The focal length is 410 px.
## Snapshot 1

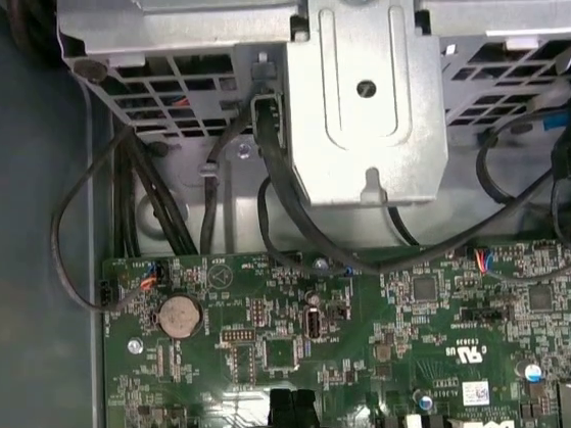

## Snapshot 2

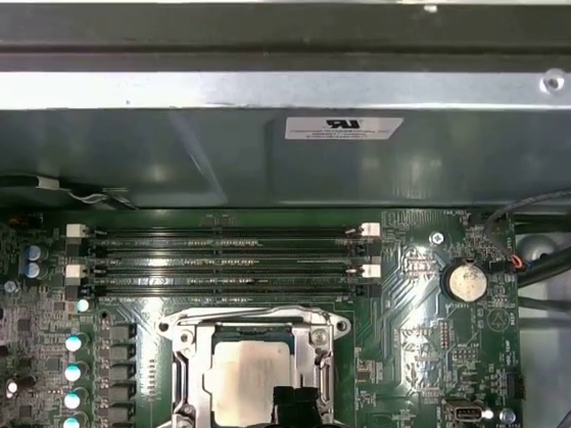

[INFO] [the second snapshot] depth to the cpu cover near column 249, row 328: 211 mm
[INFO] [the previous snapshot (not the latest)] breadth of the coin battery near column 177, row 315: 21 mm
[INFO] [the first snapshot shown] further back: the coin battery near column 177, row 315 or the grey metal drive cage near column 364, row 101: the coin battery
